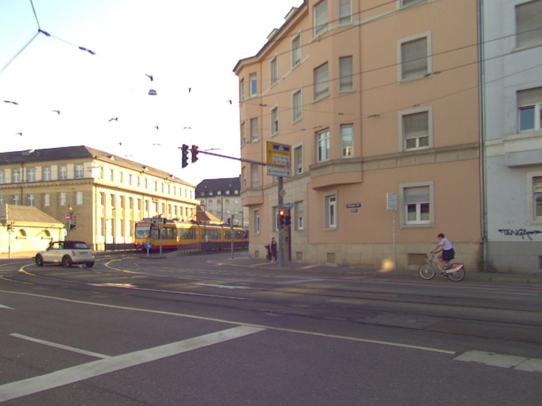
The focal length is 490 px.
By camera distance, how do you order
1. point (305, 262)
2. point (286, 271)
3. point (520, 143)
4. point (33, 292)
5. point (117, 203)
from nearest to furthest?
point (33, 292) < point (520, 143) < point (286, 271) < point (305, 262) < point (117, 203)

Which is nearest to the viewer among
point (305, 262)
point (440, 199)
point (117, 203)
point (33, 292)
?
point (33, 292)

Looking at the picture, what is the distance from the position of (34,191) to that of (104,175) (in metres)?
10.7

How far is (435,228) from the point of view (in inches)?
913

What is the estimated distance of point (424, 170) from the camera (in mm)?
23644

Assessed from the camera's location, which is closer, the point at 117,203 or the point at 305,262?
the point at 305,262

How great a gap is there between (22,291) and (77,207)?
192ft

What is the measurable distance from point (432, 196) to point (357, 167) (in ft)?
12.5

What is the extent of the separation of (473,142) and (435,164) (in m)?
1.70

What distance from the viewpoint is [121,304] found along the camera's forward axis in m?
10.8

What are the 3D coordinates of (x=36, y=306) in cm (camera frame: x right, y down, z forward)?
(-523, 224, 1024)

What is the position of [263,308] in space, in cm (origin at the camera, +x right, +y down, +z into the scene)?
(-15, 216, 1020)

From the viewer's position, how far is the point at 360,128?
83.6 feet

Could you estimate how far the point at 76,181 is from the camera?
68.8 meters

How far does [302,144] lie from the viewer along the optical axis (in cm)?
3050

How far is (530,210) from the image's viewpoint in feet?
69.6

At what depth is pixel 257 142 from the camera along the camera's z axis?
3696cm

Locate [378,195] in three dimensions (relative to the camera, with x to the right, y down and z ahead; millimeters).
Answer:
(5150, -328, 24817)

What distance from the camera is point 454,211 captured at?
2282 centimetres

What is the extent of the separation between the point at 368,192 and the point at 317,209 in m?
4.06

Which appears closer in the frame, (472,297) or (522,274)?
(472,297)

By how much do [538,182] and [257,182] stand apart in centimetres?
1943

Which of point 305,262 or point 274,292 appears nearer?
point 274,292
